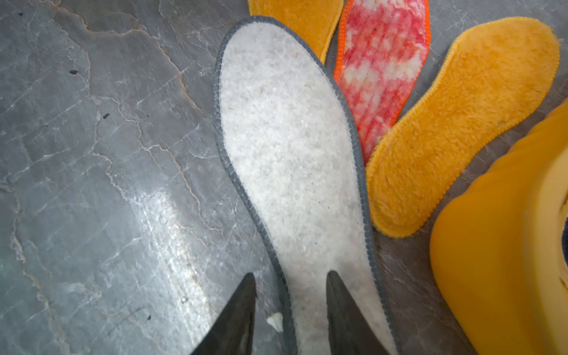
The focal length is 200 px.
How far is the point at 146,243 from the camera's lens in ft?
0.39

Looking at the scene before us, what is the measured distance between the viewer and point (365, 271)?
0.12 meters

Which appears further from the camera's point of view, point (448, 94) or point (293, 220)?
point (448, 94)

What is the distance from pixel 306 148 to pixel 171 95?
4.14 inches

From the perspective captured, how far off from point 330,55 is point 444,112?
0.09 meters

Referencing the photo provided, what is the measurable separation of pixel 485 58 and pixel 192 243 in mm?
252

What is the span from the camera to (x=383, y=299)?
114 millimetres

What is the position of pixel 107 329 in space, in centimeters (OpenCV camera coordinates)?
(-9.8, 7.9, 10.9)

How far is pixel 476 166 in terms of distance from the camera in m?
0.15

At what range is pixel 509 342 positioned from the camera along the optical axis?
88 millimetres

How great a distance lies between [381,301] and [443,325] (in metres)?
0.05

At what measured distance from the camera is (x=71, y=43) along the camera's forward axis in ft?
0.49

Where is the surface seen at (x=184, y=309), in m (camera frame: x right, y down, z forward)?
(-0.059, 0.073, 0.113)

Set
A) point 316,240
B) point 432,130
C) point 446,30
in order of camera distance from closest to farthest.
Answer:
point 316,240 → point 432,130 → point 446,30

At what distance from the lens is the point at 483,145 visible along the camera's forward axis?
0.481 ft

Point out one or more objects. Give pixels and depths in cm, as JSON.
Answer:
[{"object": "grey table", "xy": [92, 184], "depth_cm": 12.6}, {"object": "grey-white felt insole", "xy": [289, 138], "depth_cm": 12.3}]

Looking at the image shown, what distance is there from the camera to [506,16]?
18.9 cm
